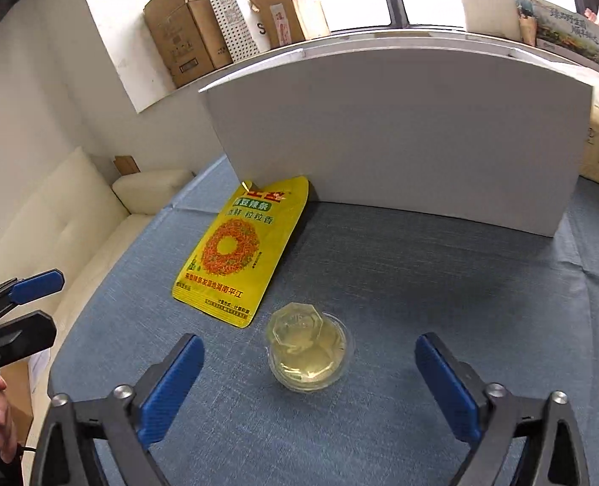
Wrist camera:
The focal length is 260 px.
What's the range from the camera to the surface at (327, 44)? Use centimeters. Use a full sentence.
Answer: The surface at (327, 44) is at a depth of 33.3 centimeters.
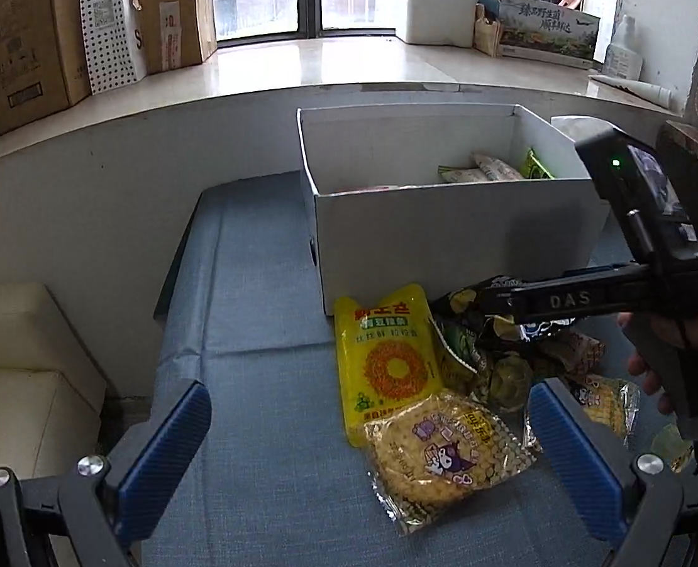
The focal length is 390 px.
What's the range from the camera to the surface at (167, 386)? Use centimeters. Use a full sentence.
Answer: The surface at (167, 386) is at a depth of 28.6 centimeters.
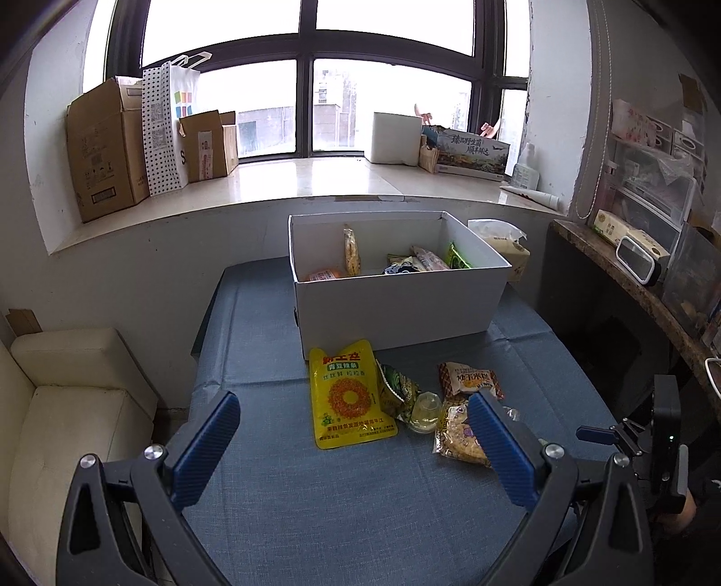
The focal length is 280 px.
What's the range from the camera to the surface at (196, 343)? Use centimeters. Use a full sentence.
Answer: The surface at (196, 343) is at a depth of 62.3 centimeters.
